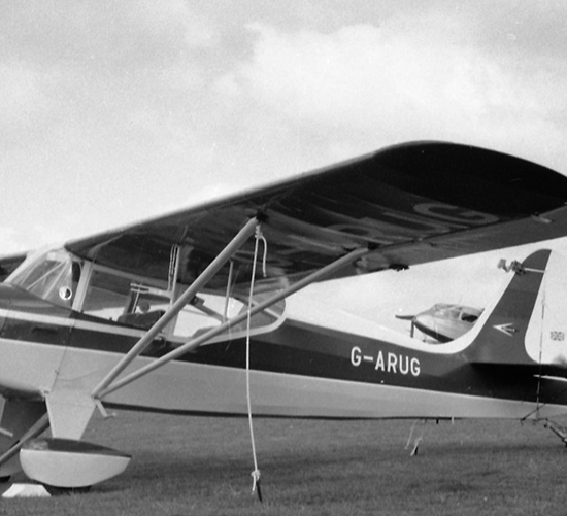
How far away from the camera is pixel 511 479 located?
8.91 m

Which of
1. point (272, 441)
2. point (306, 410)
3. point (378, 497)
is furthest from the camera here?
point (272, 441)

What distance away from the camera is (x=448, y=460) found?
1088cm

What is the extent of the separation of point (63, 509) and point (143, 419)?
44.5 feet

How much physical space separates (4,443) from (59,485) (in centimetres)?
185

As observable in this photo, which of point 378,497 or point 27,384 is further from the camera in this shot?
point 27,384

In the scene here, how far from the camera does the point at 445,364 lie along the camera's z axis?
11729 millimetres

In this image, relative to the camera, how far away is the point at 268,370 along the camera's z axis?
10834 mm

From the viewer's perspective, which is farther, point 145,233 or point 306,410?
point 306,410

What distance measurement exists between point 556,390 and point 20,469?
664 centimetres

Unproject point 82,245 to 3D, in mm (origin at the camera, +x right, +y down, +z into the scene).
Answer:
(-2043, -115, 9768)

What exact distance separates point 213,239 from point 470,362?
409 centimetres

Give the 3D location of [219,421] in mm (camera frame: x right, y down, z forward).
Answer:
(-1364, 3491, 20014)

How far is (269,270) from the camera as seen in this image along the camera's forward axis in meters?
10.5

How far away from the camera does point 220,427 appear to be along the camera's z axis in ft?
59.2

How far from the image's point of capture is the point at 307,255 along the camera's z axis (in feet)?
32.6

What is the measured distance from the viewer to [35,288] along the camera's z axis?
32.9 feet

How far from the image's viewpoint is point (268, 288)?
36.0ft

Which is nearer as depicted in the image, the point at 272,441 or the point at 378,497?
the point at 378,497

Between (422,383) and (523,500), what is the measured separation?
3.98m

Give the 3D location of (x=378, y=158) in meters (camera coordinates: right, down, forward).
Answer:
(0.70, -0.73, 7.01)

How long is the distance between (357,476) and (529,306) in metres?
3.71

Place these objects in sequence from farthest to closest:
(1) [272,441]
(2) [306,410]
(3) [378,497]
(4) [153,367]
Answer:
(1) [272,441] > (2) [306,410] > (4) [153,367] > (3) [378,497]
